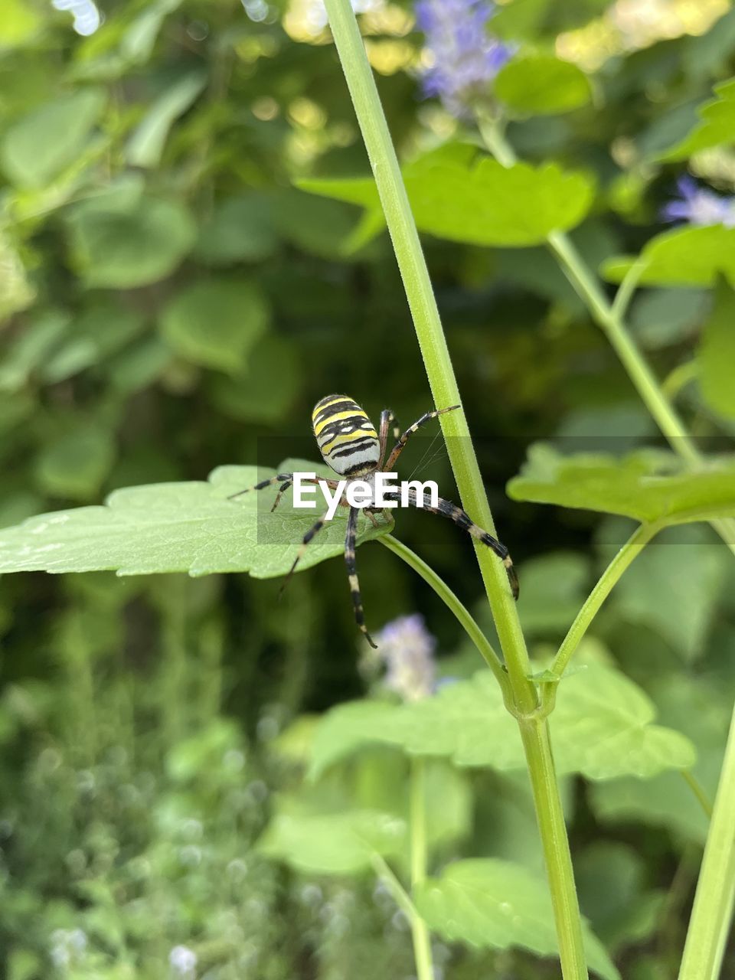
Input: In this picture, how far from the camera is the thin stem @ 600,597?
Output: Approximately 12.6cm.
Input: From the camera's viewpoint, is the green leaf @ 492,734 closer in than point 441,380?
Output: No.
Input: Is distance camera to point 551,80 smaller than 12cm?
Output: No.
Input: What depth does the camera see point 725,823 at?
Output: 13.4cm from the camera.
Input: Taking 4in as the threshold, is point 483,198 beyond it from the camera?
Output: Yes.
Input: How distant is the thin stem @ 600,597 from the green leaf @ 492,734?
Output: Close to 5.2cm.
